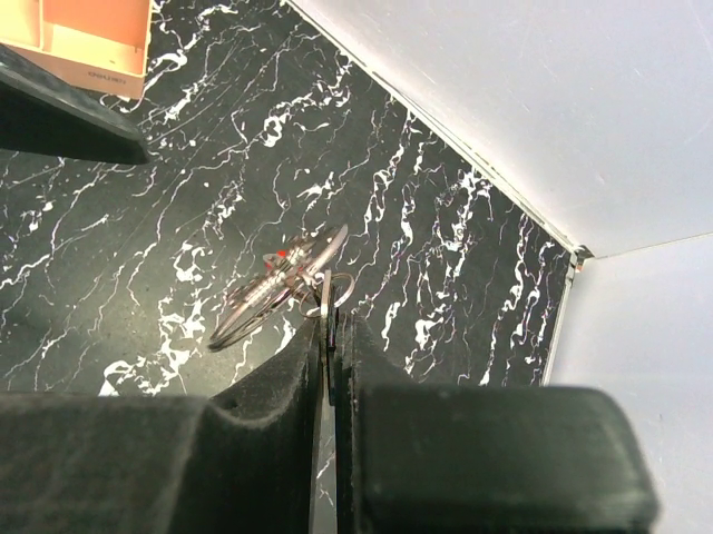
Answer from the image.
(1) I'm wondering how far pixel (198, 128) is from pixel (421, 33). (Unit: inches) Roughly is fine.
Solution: 13
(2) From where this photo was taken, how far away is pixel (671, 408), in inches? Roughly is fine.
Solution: 22
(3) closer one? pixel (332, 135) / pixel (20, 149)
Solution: pixel (20, 149)
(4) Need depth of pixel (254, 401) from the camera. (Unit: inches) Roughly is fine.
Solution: 3
